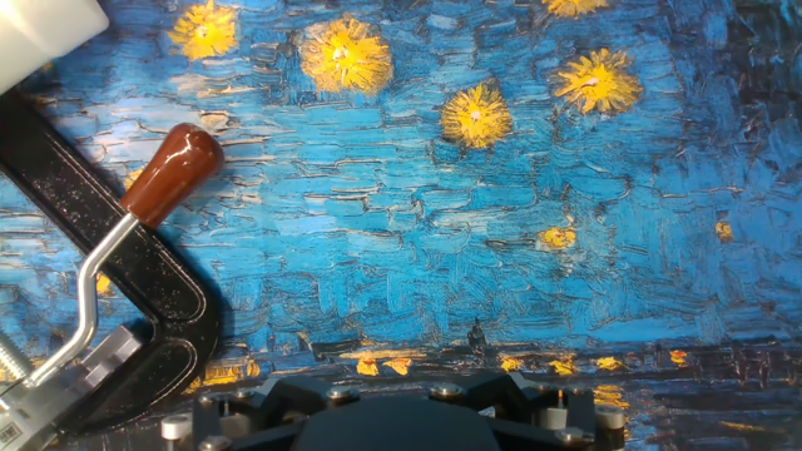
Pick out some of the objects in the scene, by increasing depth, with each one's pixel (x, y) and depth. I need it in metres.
- white plastic object: [33, 33]; 0.348 m
- black metal clamp: [183, 315]; 0.406 m

